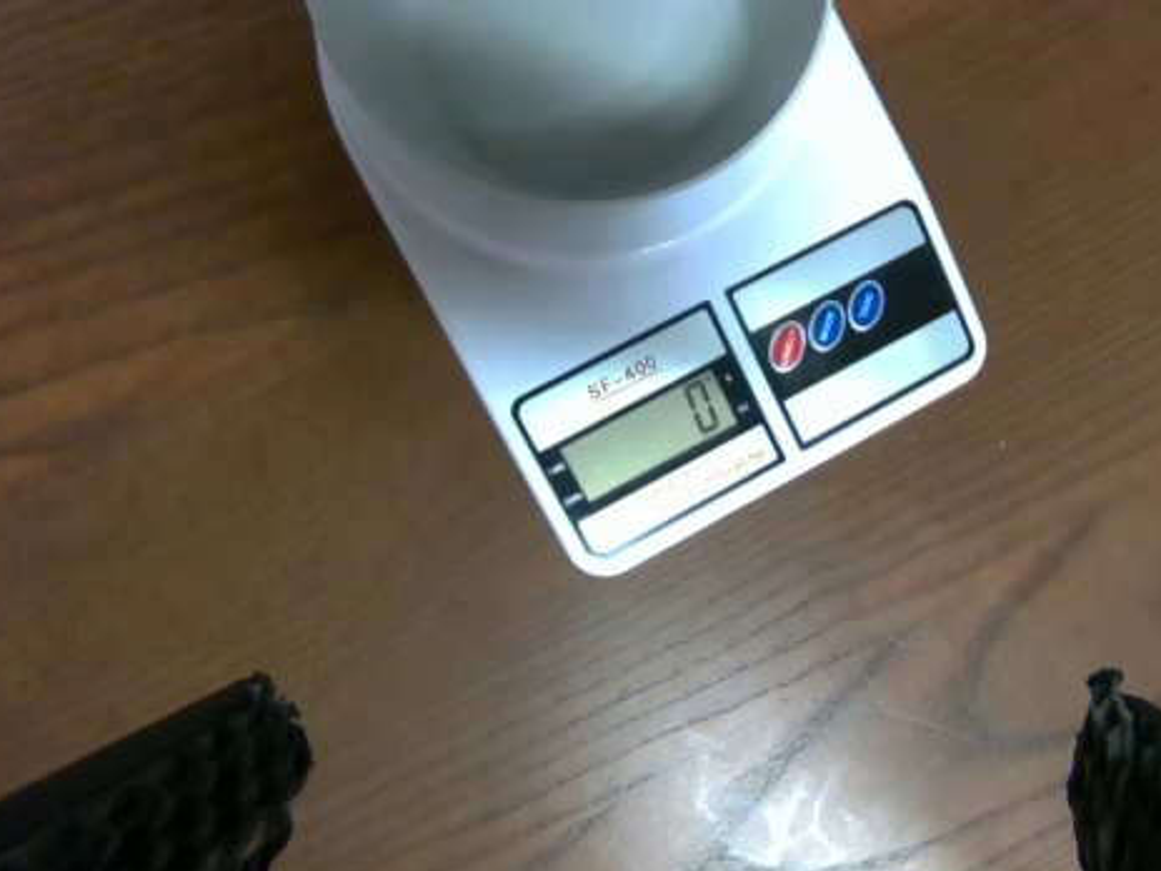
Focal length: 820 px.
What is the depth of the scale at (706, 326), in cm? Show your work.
Physical size ≈ 14.9 cm
Edges: (443, 325), (874, 95)
Size in the image = √((874 − 443)² + (325 − 95)²) = 489 px
Distance from the camera = focal length × physical size / size in the image = 820 × 14.9 / 489 = 25.0 cm
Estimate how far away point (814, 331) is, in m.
0.25
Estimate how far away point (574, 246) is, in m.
0.21
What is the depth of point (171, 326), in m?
0.24
